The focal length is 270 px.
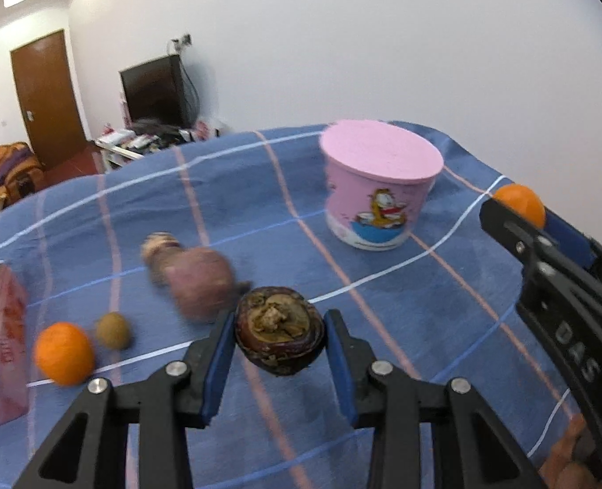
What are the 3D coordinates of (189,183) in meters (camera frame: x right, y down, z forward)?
(-0.107, -0.059, 0.240)

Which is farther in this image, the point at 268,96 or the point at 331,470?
the point at 268,96

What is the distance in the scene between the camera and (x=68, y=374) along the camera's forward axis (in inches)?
4.27

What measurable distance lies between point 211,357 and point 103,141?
87.63 inches

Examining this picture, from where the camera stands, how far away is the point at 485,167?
246mm

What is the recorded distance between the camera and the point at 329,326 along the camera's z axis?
0.11 m

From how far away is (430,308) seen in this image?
0.18 meters

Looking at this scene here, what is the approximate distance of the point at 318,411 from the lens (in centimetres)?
12.8

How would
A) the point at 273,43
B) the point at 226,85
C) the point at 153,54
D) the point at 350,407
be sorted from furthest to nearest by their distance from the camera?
1. the point at 153,54
2. the point at 226,85
3. the point at 273,43
4. the point at 350,407

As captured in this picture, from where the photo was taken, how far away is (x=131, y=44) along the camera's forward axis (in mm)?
1333

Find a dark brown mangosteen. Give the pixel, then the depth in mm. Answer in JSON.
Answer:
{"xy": [279, 330], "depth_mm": 103}

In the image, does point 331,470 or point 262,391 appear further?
point 262,391

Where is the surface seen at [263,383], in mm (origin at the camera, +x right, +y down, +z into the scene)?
(-20, 80, 141)

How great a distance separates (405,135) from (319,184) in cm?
10.4

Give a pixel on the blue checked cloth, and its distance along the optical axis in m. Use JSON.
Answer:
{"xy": [398, 322], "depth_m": 0.176}

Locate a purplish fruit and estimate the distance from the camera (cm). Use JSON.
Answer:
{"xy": [199, 285], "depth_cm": 14.7}

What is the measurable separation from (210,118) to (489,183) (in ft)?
4.78

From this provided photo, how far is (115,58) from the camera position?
1.54 meters

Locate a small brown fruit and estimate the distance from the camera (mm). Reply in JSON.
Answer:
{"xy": [112, 330], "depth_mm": 137}

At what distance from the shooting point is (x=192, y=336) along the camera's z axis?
162mm

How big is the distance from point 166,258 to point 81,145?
438.4cm

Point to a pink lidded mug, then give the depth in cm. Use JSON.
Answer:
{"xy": [380, 183], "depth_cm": 17.7}
